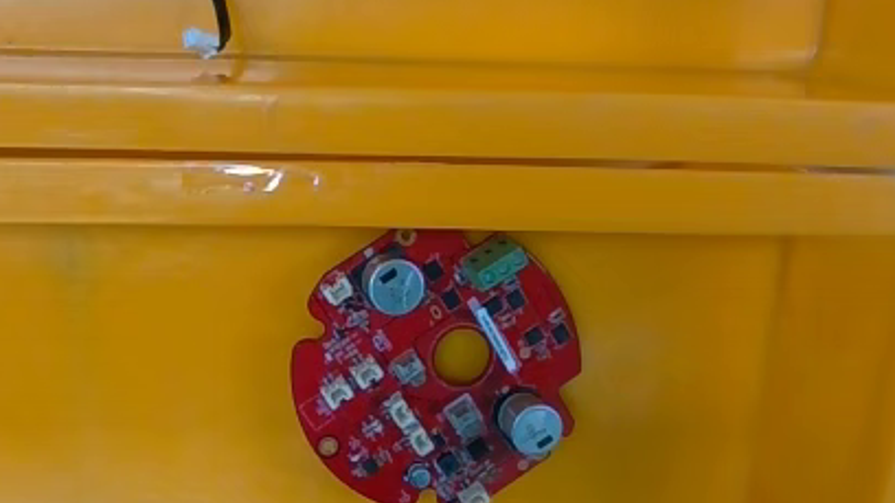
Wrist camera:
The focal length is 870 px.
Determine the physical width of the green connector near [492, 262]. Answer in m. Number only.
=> 0.017
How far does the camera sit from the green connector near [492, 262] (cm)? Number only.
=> 25.4
